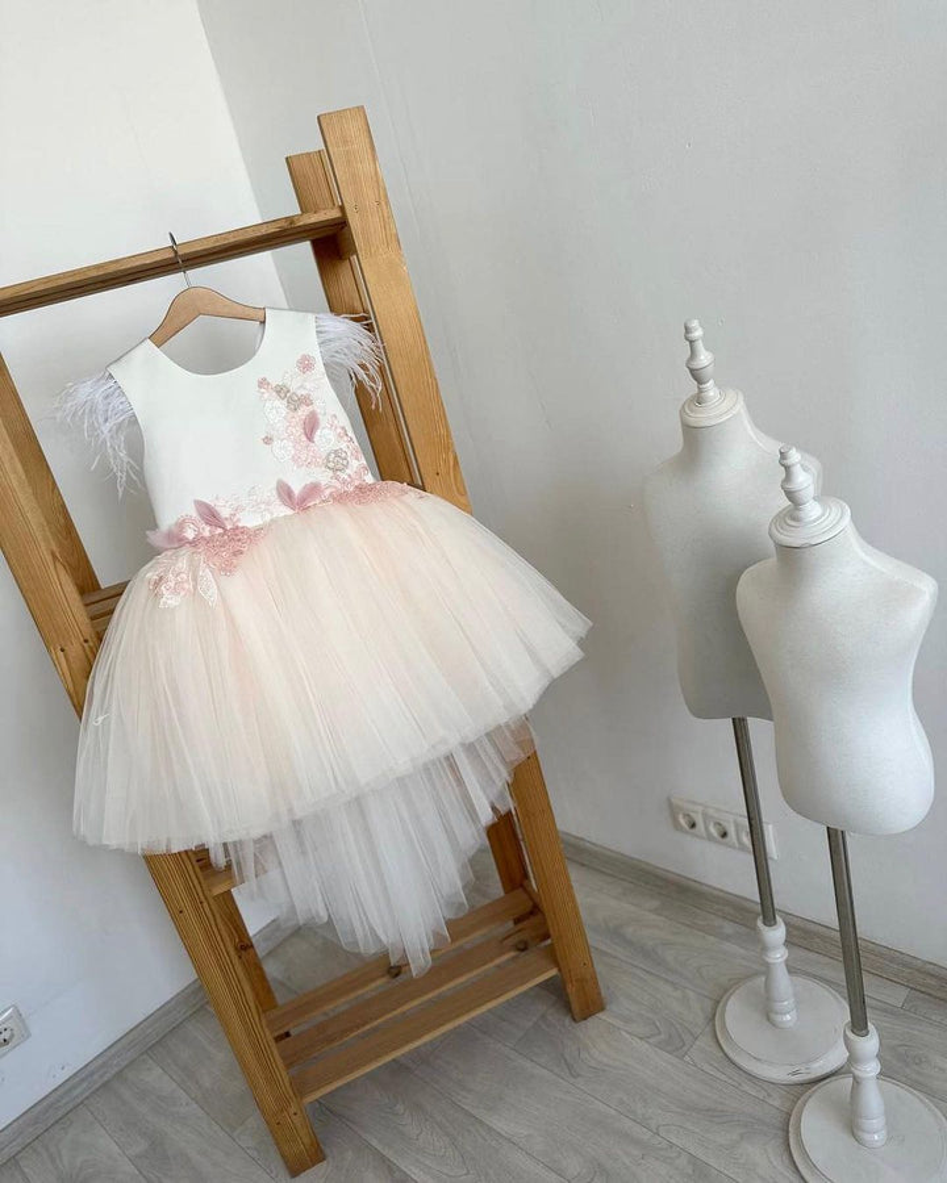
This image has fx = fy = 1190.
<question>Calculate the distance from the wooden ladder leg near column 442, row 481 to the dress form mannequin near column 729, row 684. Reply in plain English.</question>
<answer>Just about 0.50 m.</answer>
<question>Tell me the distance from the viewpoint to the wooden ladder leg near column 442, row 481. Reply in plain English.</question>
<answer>That's 1.73 m.</answer>
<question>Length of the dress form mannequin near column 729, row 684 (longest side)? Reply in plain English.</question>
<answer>1.00 m end to end.</answer>
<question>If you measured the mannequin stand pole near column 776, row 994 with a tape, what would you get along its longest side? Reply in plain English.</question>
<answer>Looks like 0.57 m.</answer>
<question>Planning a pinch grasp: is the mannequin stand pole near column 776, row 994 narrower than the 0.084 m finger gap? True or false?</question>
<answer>false</answer>
